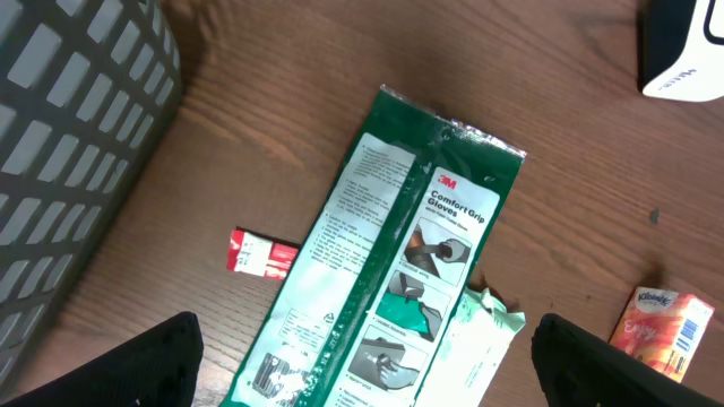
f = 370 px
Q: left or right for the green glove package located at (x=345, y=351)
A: left
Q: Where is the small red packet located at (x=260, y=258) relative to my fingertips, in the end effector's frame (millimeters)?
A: left by 86 / down by 101 / forward by 182
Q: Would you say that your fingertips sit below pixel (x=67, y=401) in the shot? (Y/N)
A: N.
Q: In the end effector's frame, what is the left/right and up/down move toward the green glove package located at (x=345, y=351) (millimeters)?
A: left by 14 / down by 154
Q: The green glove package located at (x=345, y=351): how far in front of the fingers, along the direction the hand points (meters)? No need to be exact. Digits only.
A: 0.13
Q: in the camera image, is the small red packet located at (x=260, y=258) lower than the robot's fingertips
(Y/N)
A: N.
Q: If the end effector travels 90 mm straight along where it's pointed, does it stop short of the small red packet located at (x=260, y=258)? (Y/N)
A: Y.
